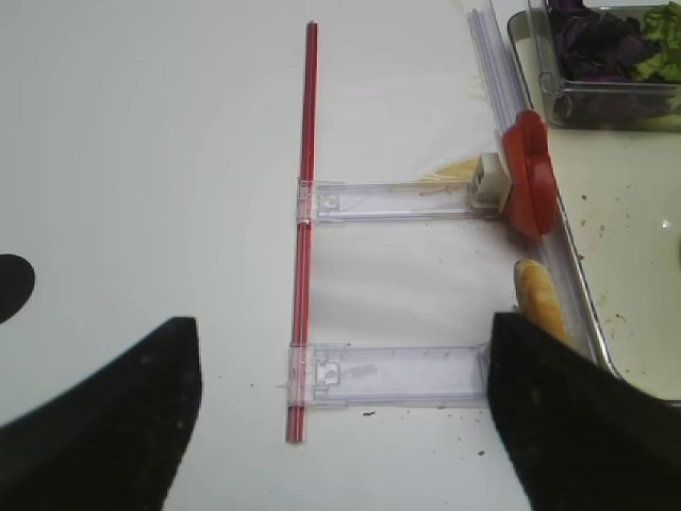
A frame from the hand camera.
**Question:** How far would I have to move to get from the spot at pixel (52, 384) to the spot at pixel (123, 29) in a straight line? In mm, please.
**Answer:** 296 mm

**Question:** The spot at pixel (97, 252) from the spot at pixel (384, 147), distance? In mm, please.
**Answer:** 207 mm

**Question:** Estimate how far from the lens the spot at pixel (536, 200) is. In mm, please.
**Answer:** 303 mm

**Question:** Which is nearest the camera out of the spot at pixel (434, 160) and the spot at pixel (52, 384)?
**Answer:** The spot at pixel (52, 384)

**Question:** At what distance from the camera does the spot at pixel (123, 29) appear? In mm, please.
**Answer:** 443 mm

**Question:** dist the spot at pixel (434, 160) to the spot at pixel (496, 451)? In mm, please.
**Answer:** 194 mm

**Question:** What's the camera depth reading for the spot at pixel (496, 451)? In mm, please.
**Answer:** 278 mm

